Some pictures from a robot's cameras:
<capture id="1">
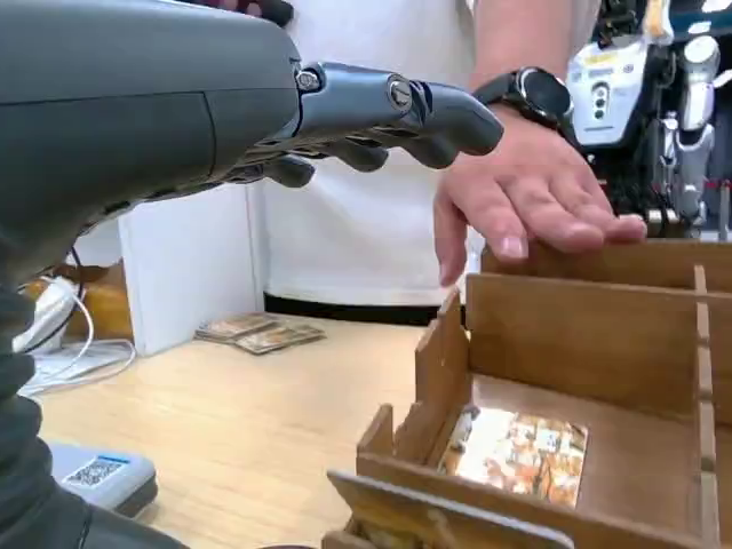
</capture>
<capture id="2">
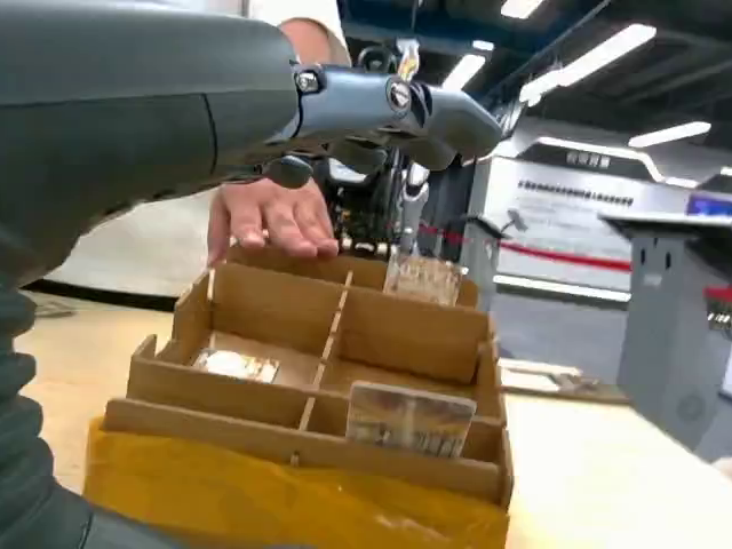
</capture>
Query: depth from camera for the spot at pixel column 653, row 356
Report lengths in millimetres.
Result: 1312
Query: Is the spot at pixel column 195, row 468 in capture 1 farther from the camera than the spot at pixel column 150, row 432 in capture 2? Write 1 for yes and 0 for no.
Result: 1
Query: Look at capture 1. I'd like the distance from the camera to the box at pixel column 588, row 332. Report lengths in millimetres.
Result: 208
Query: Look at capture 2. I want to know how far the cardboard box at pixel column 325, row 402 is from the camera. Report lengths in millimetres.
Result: 248
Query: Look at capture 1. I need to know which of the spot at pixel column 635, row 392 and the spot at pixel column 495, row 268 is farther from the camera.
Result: spot at pixel column 495, row 268
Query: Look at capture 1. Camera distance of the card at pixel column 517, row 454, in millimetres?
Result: 189
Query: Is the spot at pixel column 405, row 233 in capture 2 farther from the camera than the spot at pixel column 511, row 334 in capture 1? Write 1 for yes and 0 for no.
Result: 1
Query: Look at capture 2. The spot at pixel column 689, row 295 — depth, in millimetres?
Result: 1257
